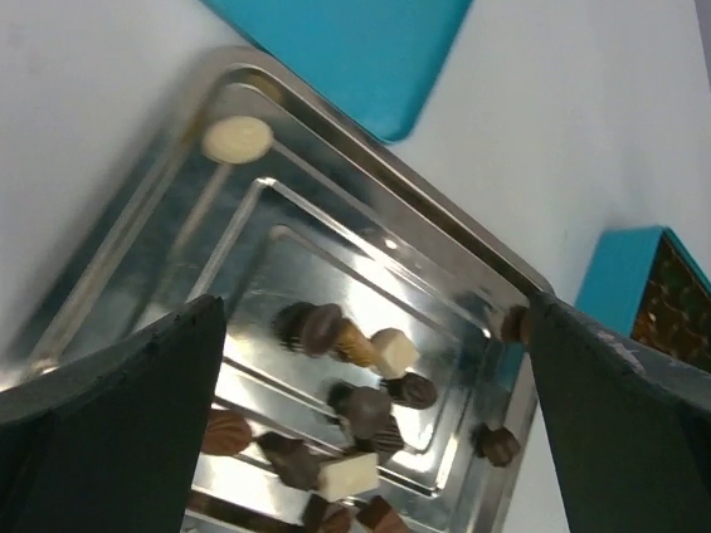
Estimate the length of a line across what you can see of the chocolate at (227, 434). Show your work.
Physical size ≈ 2.3 cm
Endpoints: (225, 455), (230, 411)
Size in the image = √((230 − 225)² + (455 − 411)²) = 44 px
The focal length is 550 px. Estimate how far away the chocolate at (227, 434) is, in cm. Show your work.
Distance from the camera = focal length × physical size ÷ size in the image = 550 × 2.3 ÷ 44 = 28.8 cm
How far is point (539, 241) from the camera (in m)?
0.482
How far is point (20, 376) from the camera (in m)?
0.245
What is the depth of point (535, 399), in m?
0.452
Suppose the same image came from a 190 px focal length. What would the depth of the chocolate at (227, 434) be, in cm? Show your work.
Distance from the camera = focal length × physical size ÷ size in the image = 190 × 2.3 ÷ 44 = 9.9 cm
